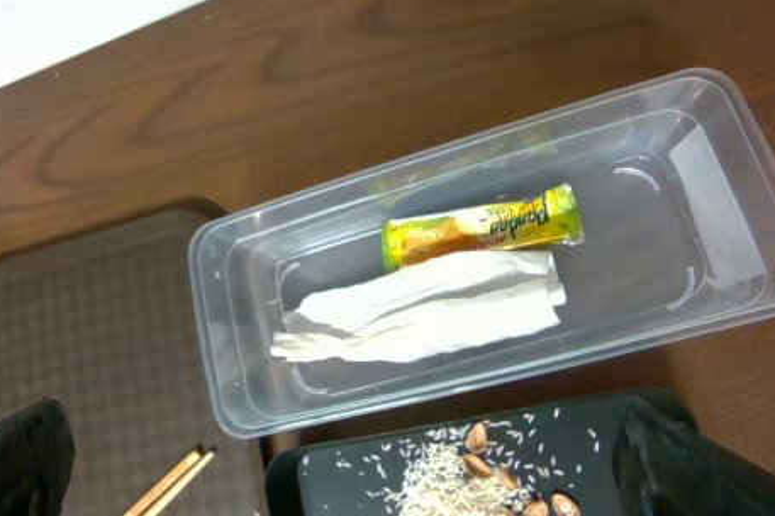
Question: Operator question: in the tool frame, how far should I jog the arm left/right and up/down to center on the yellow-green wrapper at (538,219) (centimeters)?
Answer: 13.2 centimeters to the right / 6.2 centimeters down.

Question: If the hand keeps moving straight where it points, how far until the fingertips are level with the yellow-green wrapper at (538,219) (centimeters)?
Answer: 26.8 centimeters.

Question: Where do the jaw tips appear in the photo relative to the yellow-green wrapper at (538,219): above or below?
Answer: Below.

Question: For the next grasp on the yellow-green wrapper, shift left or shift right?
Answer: Right.

